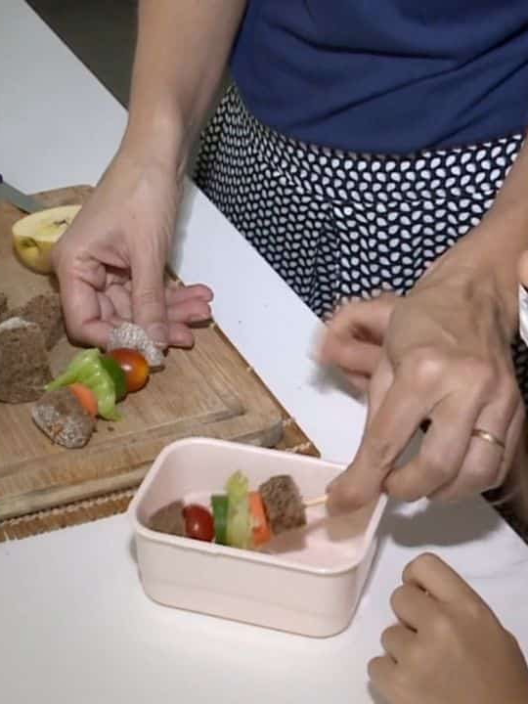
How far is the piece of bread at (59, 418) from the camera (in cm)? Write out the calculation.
Endpoints: (42, 394), (85, 446)
Real size ≈ 5.7 cm
Size in the image = √((85 − 42)² + (446 − 394)²) = 67 px
Focal length ≈ 1190 px
Depth = focal length × real size / size in the image = 1190 × 5.7 / 67 = 101.2 cm
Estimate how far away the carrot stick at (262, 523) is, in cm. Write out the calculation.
Endpoints: (257, 491), (262, 546)
Real size ≈ 4.2 cm
Size in the image = √((262 − 257)² + (546 − 491)²) = 55 px
Depth = focal length × real size / size in the image = 1190 × 4.2 / 55 = 90.9 cm
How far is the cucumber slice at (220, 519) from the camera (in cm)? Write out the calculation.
Endpoints: (219, 493), (219, 544)
Real size ≈ 3.9 cm
Size in the image = 544 − 493 = 51 px
Depth = focal length × real size / size in the image = 1190 × 3.9 / 51 = 91.0 cm
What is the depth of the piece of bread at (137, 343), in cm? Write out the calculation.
Endpoints: (111, 333), (164, 355)
Real size ≈ 5.4 cm
Size in the image = √((164 − 111)² + (355 − 333)²) = 57 px
Depth = focal length × real size / size in the image = 1190 × 5.4 / 57 = 112.7 cm
